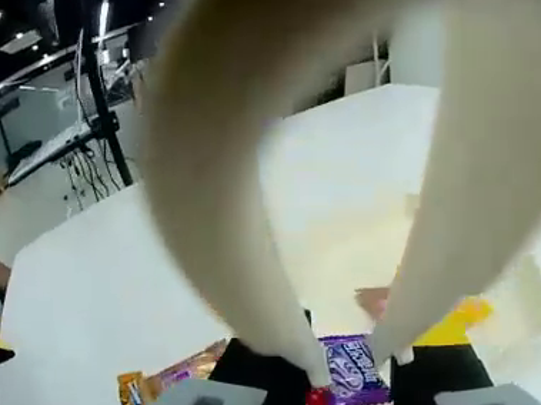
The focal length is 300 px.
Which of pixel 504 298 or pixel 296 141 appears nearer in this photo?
pixel 504 298

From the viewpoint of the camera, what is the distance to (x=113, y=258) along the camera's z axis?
1.242ft

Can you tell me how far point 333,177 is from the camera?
17.10 inches

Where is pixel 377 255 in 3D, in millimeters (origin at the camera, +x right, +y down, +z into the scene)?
(97, 51, 262)

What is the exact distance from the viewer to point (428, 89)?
796 mm

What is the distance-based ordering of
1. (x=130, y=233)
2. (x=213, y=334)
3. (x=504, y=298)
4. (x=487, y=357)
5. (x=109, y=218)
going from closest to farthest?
(x=487, y=357), (x=504, y=298), (x=213, y=334), (x=130, y=233), (x=109, y=218)

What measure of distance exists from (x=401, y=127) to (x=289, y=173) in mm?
266

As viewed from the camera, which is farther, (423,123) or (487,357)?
(423,123)

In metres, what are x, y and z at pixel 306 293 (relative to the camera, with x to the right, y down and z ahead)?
(0.028, 0.079, 0.252)

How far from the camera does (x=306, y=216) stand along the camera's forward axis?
1.203ft

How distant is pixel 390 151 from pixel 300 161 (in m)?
0.154

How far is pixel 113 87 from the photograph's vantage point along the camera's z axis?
364.5 centimetres

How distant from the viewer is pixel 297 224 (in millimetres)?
356

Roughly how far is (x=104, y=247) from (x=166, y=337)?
22.9 cm

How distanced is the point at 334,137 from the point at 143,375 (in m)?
0.515

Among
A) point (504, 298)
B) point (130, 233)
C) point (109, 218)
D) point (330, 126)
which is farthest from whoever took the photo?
point (330, 126)

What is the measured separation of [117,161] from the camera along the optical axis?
2.783 ft

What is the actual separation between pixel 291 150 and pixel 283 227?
0.246 metres

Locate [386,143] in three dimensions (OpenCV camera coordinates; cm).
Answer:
(20.4, -10.6, 50.0)

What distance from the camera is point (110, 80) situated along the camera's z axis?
3.604 meters

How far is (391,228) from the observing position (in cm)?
28.3

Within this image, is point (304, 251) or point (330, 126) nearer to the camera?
point (304, 251)

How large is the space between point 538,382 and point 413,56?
8.138ft
